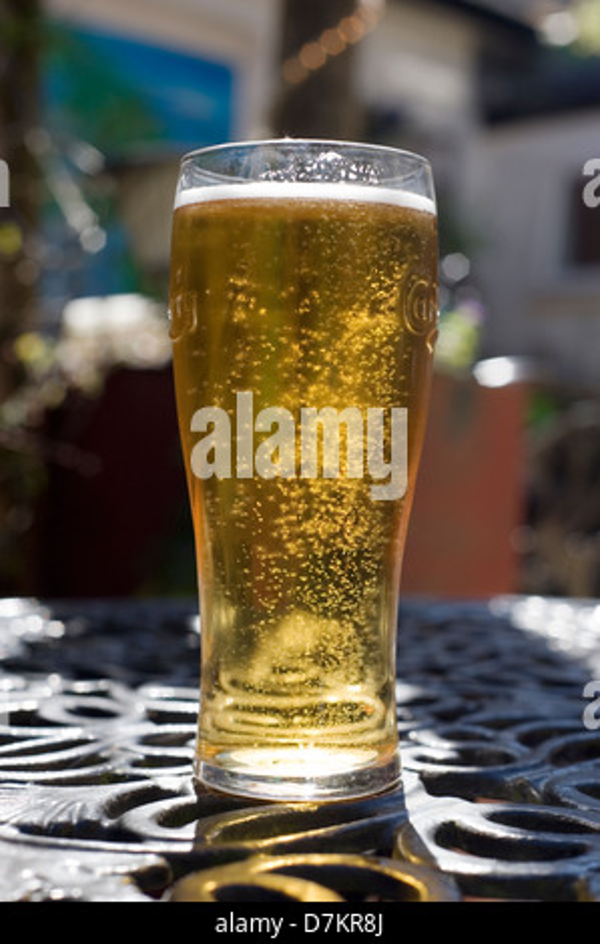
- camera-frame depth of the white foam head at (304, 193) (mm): 441
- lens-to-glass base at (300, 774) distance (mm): 431
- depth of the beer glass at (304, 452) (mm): 443
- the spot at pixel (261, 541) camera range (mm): 446
